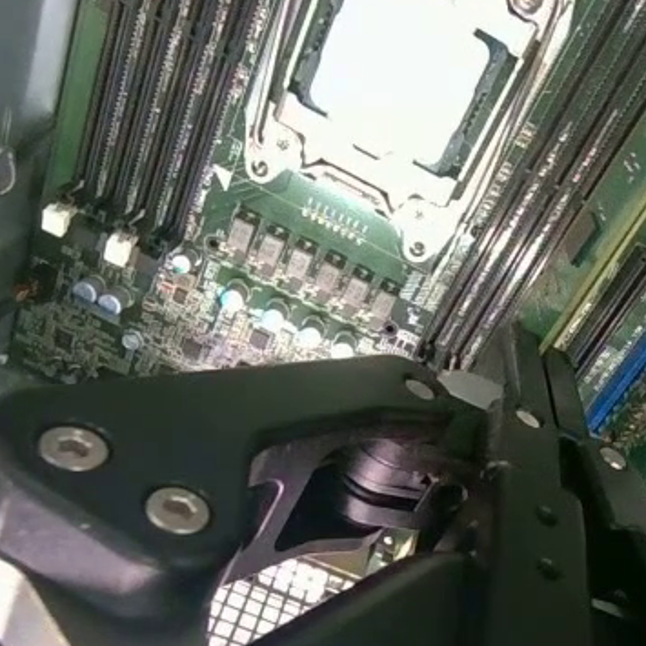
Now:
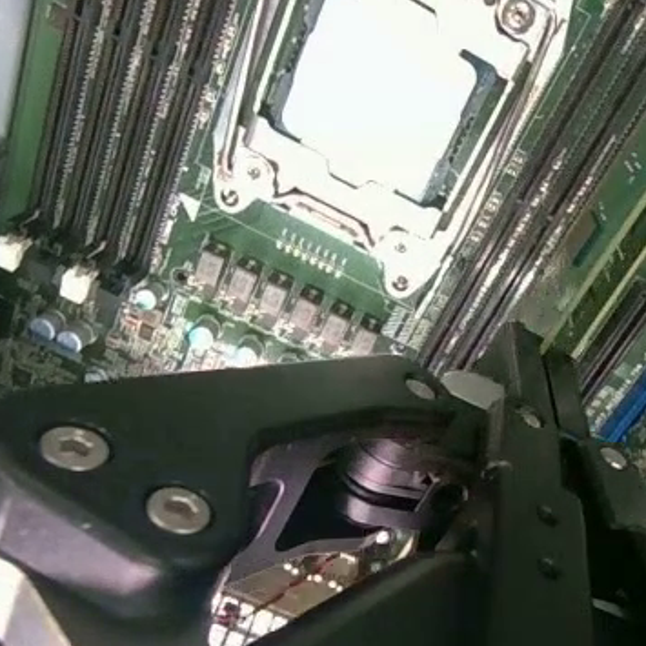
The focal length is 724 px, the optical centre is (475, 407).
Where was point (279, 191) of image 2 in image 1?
[306, 162]
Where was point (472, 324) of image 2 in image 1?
[484, 288]
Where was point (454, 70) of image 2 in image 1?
[467, 47]
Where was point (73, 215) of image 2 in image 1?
[115, 185]
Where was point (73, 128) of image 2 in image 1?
[116, 103]
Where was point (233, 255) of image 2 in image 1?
[262, 223]
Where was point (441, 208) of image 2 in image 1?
[455, 177]
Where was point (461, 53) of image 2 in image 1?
[475, 32]
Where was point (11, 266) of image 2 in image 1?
[59, 232]
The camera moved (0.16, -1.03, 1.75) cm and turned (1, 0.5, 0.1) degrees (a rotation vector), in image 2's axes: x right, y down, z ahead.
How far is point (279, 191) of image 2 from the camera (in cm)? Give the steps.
Same point in image 1: (306, 162)
Lens distortion: small
With the camera's turn undone = (306, 162) rotated by (-1, -0.5, -0.1) degrees = (300, 176)
Parallax in x = 300 − 279 = 21 px
Pixels from centre = 300 − 475 = -175 px
Depth = (focal length × move right − pixels from centre × move ahead) ÷ parallax = (724 × 0.16 − (-175) × 1.75) ÷ 21 = (115.84 − (-306.25)) ÷ 21 = 422.09 ÷ 21 = 20.1 cm
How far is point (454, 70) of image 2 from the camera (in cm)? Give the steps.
Same point in image 1: (467, 47)
Lens distortion: small
With the camera's turn undone = (467, 47) rotated by (-1, -0.5, -0.1) degrees = (460, 63)
Parallax in y = 63 − 70 = -7 px, too small to triangulate
Depth ≈ 18.8 cm
